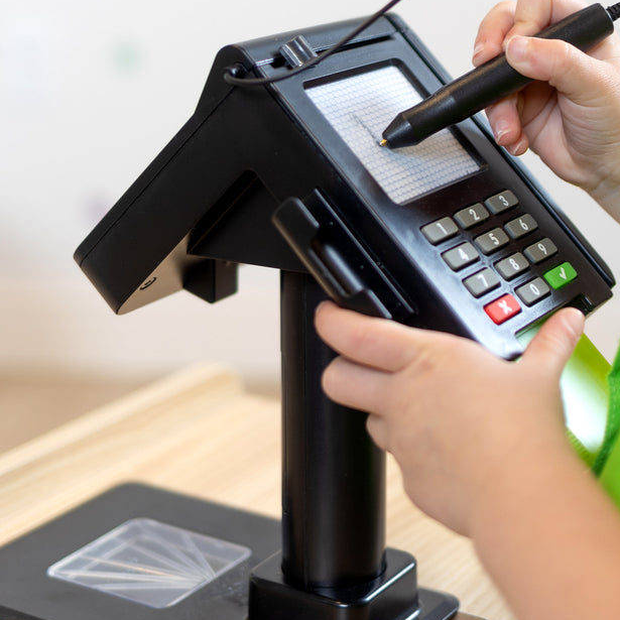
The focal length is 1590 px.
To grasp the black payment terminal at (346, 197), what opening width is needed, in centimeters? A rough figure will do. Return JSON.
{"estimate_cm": 10}

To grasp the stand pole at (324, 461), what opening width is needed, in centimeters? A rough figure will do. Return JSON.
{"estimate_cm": 4}

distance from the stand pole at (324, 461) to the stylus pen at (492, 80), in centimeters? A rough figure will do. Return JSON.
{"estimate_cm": 16}

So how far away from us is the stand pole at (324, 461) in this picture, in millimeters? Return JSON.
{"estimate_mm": 602}

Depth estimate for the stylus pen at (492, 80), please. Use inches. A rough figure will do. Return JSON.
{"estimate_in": 24}

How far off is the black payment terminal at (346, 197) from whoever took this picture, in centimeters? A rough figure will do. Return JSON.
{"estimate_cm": 55}

